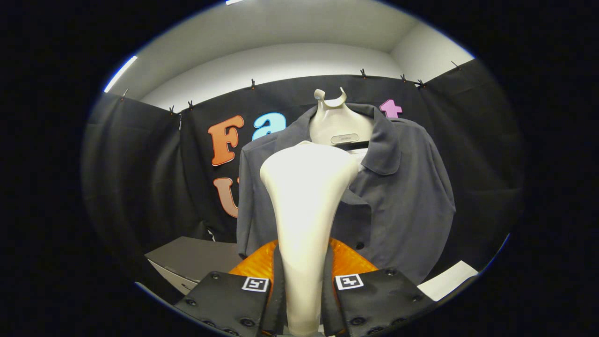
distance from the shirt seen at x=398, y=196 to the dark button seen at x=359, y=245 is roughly 11.3 cm
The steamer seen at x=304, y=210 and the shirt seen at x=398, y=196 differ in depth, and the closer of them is the steamer.
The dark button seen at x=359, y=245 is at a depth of 20.8 cm.
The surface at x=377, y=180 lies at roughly 22.0 cm from the camera.
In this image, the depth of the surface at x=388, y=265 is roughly 19.0 cm.
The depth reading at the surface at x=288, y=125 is 87.6 cm.
